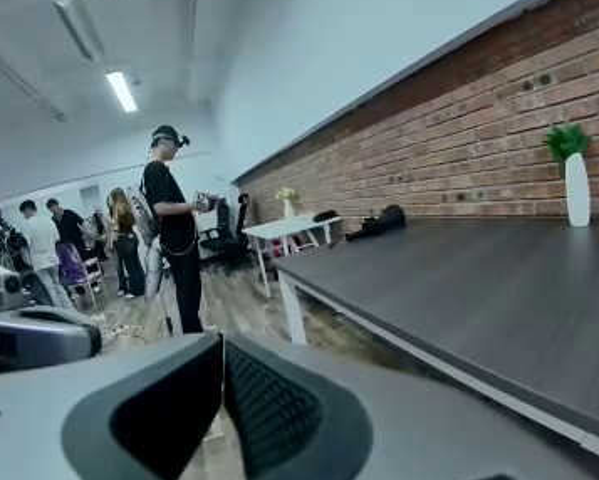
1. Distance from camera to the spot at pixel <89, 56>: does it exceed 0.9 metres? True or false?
true
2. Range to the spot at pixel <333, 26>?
about 1.198 metres
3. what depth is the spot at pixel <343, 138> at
about 1.718 metres
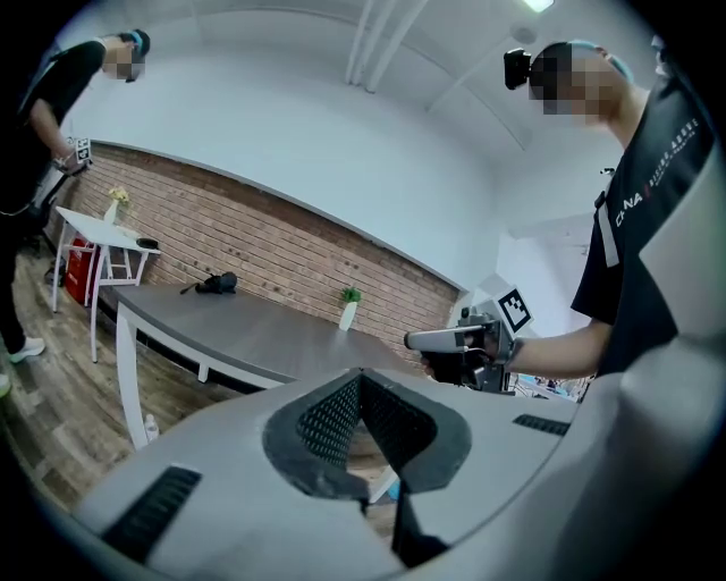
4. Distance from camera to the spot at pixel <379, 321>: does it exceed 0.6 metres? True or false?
true
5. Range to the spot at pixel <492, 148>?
about 1.629 metres
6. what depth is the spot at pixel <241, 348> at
about 0.392 metres
